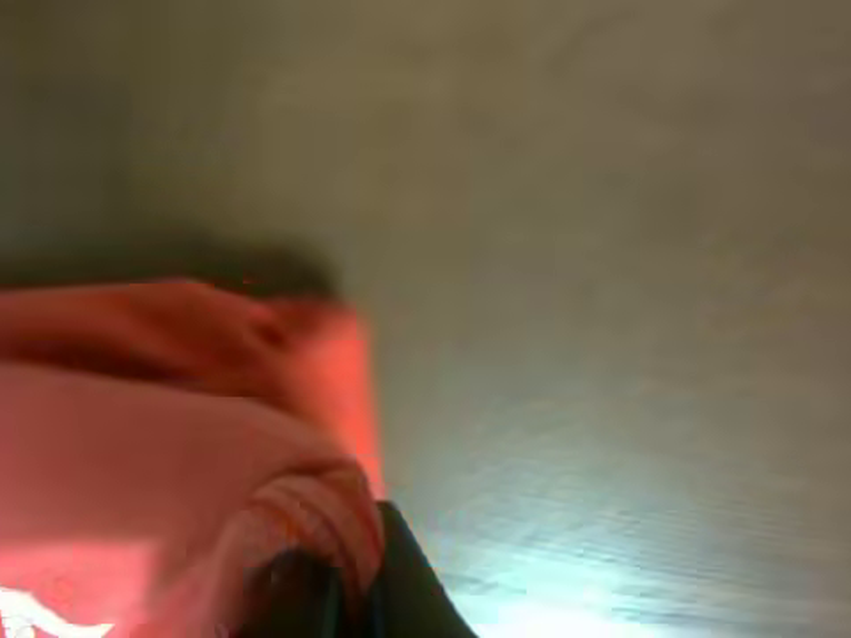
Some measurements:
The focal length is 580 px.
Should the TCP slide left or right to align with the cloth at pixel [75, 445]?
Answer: left
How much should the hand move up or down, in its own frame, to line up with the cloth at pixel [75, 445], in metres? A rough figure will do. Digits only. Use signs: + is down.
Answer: 0.03
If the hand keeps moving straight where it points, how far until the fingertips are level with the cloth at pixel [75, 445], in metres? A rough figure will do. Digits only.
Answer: 0.06
